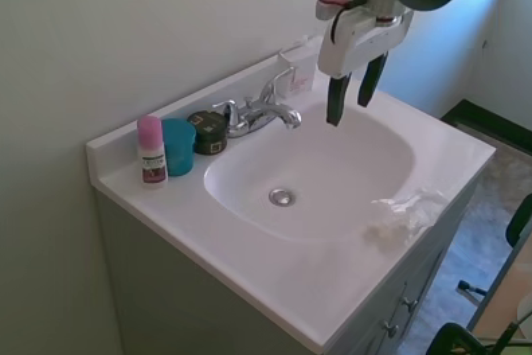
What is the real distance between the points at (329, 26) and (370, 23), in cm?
5.9
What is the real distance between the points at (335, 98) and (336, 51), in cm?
9.9
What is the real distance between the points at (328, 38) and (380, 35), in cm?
10.4
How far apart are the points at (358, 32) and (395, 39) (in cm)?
13.4
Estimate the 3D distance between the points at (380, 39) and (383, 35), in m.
0.007
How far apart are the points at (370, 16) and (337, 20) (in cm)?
6.2
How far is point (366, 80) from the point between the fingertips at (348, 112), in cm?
5.8
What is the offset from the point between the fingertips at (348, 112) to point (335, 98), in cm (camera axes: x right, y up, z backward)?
-2.5, 0.9, 6.5
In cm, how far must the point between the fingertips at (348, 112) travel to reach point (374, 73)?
7.1
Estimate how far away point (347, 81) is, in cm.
73.8
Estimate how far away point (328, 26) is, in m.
0.67
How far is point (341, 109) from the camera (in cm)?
77.1
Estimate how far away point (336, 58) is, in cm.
67.5
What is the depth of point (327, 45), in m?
0.68
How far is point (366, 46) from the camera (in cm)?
71.5
